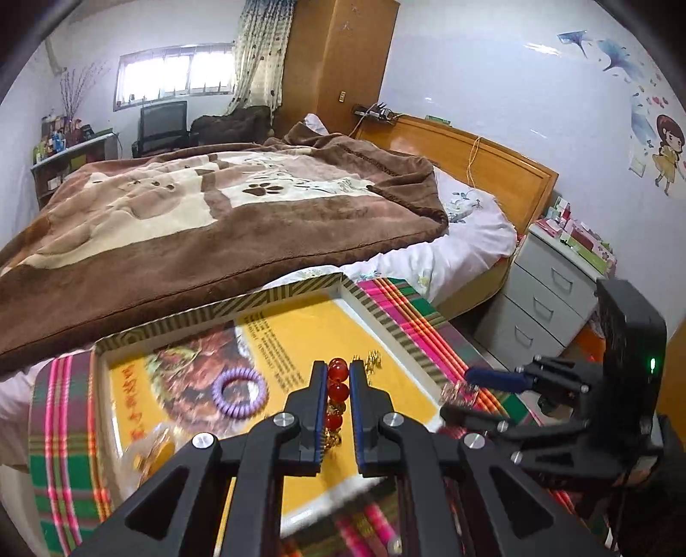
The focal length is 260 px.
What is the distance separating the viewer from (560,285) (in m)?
0.713

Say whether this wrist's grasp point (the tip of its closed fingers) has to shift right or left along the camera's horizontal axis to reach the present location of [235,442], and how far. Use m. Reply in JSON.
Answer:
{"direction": "left", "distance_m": 0.034}

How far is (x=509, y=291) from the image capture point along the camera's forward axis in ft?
2.937

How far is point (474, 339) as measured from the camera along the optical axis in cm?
108.7

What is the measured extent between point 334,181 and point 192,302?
856 millimetres

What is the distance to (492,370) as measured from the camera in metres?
0.185

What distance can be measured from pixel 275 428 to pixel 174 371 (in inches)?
8.57

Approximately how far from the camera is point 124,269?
1.237 ft

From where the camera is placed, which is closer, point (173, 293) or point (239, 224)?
point (173, 293)

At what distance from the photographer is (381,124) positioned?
1.610 meters

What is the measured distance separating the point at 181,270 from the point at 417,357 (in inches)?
16.29

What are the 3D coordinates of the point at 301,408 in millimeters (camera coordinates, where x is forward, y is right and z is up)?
(89, -14, -39)

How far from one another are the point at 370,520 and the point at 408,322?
0.257 meters

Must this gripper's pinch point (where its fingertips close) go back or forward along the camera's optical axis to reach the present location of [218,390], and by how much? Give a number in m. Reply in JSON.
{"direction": "forward", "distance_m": 0.087}

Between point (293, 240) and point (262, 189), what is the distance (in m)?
0.366

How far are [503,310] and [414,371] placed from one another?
0.879 metres

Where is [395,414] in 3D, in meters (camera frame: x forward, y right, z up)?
(0.081, 0.018, -0.038)

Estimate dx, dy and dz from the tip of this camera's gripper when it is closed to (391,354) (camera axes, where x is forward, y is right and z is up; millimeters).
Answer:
(172, 61, -30)

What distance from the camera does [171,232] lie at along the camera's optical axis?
503mm

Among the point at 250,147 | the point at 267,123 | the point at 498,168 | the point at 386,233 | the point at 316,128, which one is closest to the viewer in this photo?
the point at 386,233

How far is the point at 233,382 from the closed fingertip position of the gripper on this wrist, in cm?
15.5

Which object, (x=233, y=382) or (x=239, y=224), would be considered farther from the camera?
(x=239, y=224)

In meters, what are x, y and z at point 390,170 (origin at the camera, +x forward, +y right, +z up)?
(1.161, 0.244, 0.633)

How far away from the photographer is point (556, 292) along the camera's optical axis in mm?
732

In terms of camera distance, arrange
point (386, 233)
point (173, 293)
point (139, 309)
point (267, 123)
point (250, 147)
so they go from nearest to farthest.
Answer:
point (139, 309)
point (173, 293)
point (386, 233)
point (250, 147)
point (267, 123)

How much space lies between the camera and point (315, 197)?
0.802m

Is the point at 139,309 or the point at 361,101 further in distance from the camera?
the point at 361,101
